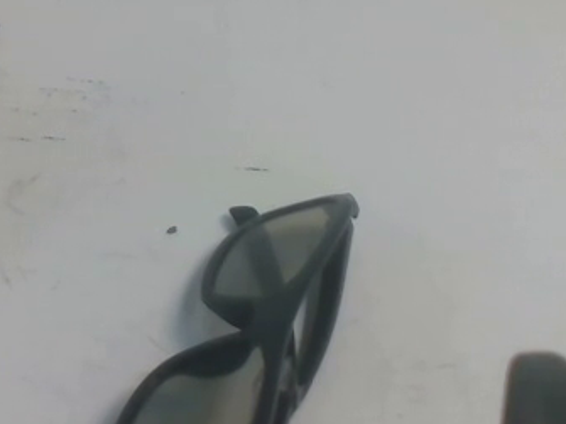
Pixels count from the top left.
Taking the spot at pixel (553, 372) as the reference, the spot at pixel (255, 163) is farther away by 265 mm.
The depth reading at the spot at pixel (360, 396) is 294 mm.
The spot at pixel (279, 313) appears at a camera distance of 277 mm.
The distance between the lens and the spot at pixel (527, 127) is 411 mm.
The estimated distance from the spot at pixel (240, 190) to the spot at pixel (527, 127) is 122 mm.
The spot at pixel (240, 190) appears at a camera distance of 364 mm.
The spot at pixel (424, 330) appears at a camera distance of 317 mm.
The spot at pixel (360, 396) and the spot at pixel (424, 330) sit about 36 mm from each other.
